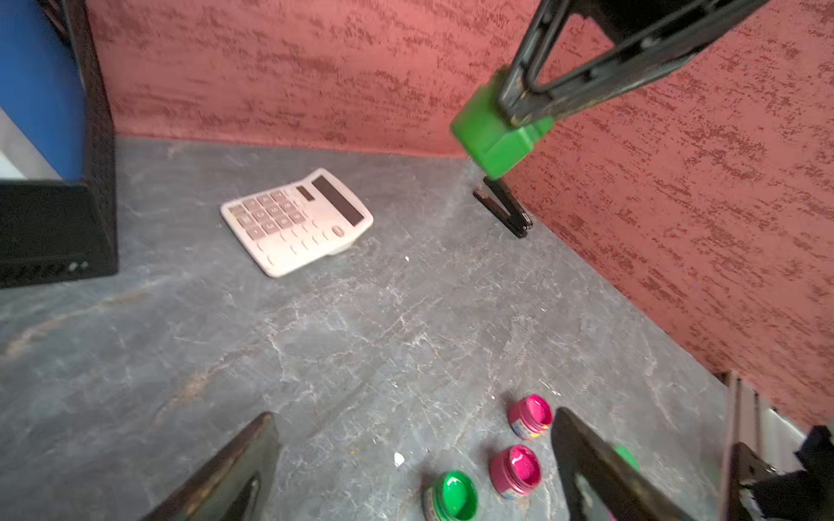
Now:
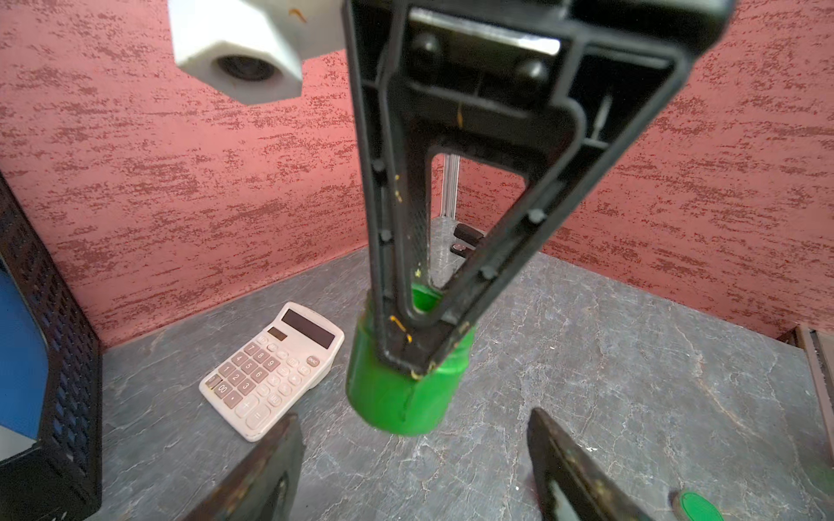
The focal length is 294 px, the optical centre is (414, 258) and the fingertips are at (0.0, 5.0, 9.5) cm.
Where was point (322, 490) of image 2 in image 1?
[331, 338]
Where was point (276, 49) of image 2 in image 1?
out of view
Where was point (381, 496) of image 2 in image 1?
[381, 362]
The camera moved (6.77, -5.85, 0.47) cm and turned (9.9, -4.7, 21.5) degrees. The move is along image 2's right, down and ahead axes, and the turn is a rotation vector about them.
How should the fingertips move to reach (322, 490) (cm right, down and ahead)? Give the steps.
In image 1: (331, 338)
Lens distortion: small
With the camera's turn undone = (331, 338) rotated by (-9.9, 4.7, -21.5) degrees = (398, 415)
Shift in x = 398 - 322 = 76 px
Pixels from centre = 398 - 414 = -16 px
Depth = (focal length × move right - pixels from centre × move ahead) / shift = (294 × 6.77 - (-16) × 0.47) / 76 = (1990.38 - (-7.52)) / 76 = 1997.9 / 76 = 26.3 cm
Right of the camera ≈ -8.2 cm
Down from the camera ≈ 19.6 cm
From the fingertips = (right, down, depth) - fingertips = (-8.2, 19.6, 26.3) - (0.0, 5.0, 9.5) = (-8.2, 14.6, 16.8) cm
Between the fingers? no
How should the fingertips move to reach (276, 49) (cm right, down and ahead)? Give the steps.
In image 1: out of view, so can't triangulate
Estimated depth ≈ 9.5 cm
Right of the camera ≈ -4.4 cm
Down from the camera ≈ -6.3 cm
From the fingertips = (right, down, depth) - fingertips = (-4.4, -6.3, 9.5) - (0.0, 5.0, 9.5) = (-4.4, -11.3, 0.0) cm
Between the fingers? no
